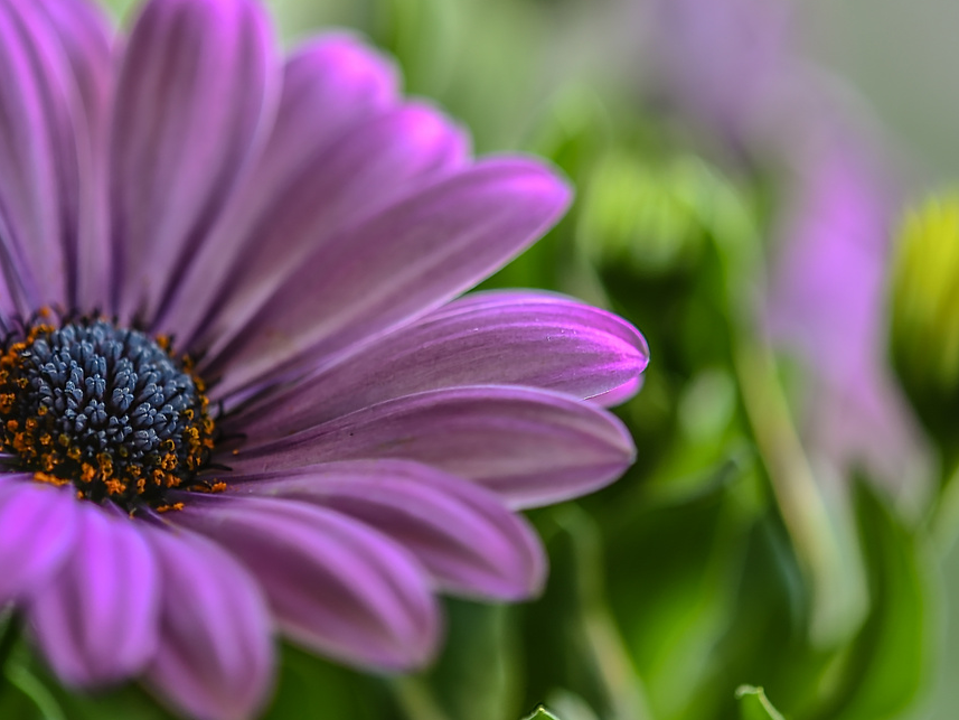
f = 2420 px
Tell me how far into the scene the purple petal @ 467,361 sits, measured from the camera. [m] 0.132 metres.
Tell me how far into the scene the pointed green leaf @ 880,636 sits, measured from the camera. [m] 0.155 metres.
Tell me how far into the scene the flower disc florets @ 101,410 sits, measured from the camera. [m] 0.143 metres.
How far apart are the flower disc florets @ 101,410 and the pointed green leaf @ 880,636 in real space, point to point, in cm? 5.2 centimetres.
